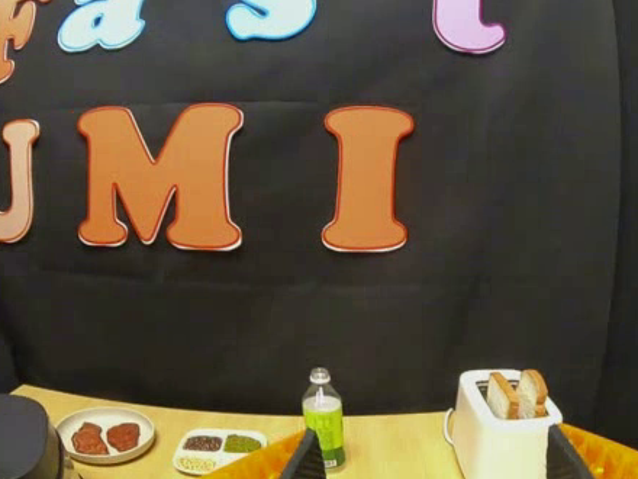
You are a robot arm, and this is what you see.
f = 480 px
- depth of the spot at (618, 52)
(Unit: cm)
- 81.6cm
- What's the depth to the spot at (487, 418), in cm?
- 53.3cm
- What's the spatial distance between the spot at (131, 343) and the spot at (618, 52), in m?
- 1.319m
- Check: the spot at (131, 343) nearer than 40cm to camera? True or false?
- false
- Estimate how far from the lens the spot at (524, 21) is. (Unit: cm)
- 81.8cm
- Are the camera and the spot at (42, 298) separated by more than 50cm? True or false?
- true
